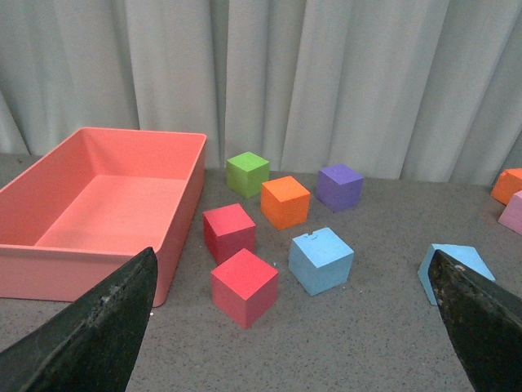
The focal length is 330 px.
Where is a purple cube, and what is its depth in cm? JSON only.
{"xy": [339, 184], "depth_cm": 57.4}
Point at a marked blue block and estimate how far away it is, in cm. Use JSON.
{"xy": [320, 260], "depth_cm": 41.6}
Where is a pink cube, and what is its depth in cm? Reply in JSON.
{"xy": [243, 283], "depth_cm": 37.7}
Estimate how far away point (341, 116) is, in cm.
66.5
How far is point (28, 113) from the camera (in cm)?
69.5
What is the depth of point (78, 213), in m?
0.563
